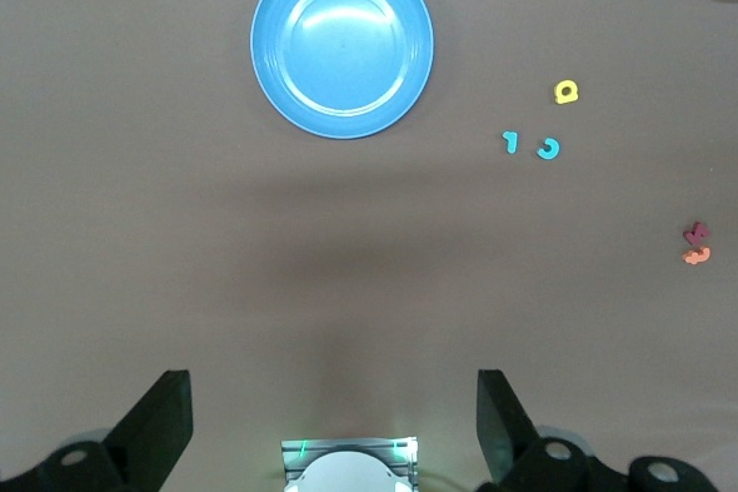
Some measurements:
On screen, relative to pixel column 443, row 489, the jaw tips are higher.
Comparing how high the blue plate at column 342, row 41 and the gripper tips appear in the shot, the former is higher.
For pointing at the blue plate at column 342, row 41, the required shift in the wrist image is up.
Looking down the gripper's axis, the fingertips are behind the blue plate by 15.5 inches.
